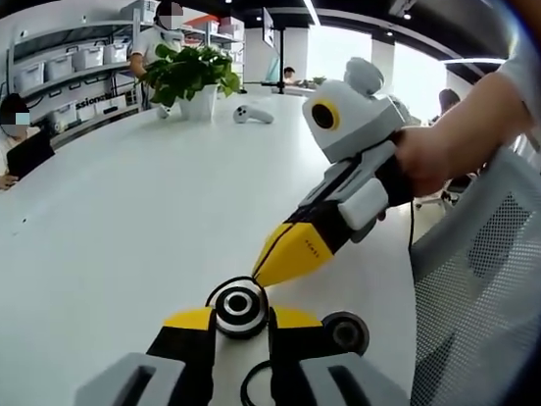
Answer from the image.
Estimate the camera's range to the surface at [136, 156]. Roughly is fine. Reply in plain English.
Measured from the camera, the surface at [136, 156] is 39 centimeters away.
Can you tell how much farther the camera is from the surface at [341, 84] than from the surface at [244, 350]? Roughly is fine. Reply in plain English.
The extra depth of the surface at [341, 84] over the surface at [244, 350] is 2 centimeters.
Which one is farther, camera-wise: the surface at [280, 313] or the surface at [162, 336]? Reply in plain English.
In terms of distance to the camera, between the surface at [280, 313] and the surface at [162, 336] the larger belongs to the surface at [280, 313].
